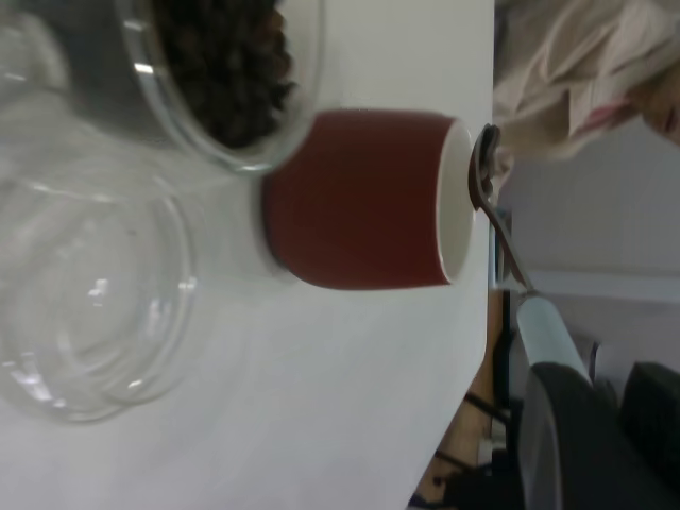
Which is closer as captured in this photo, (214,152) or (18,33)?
(18,33)

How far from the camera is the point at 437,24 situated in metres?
0.557

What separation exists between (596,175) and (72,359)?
57.32 inches

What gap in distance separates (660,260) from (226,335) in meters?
1.437

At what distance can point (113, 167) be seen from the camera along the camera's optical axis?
8.62 inches

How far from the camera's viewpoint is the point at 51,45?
0.122 meters

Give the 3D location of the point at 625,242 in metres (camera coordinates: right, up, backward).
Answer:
(0.641, 0.046, -1.514)

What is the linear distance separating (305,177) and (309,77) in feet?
0.274

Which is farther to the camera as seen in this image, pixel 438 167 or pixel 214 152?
pixel 438 167

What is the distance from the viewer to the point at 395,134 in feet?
0.936

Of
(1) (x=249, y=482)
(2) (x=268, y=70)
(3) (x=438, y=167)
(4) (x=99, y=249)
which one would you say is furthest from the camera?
(1) (x=249, y=482)

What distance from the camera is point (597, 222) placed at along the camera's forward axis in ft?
4.989

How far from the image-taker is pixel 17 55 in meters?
0.119

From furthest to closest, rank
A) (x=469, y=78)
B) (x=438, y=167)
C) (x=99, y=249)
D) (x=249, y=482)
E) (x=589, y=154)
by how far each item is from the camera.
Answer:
1. (x=589, y=154)
2. (x=469, y=78)
3. (x=249, y=482)
4. (x=438, y=167)
5. (x=99, y=249)

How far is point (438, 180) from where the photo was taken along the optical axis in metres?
0.270

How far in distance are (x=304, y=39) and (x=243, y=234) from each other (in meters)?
0.115

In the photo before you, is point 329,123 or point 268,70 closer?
point 268,70

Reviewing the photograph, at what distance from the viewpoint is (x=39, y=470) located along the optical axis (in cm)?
20.3

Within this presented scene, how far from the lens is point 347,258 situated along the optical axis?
29.2 cm

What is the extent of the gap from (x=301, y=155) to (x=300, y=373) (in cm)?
12.8

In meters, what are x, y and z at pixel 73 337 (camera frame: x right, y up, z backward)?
(-0.087, -0.024, -0.209)

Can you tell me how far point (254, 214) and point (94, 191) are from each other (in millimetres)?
98

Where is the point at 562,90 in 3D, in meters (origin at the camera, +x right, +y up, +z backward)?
(0.321, 0.257, -0.979)
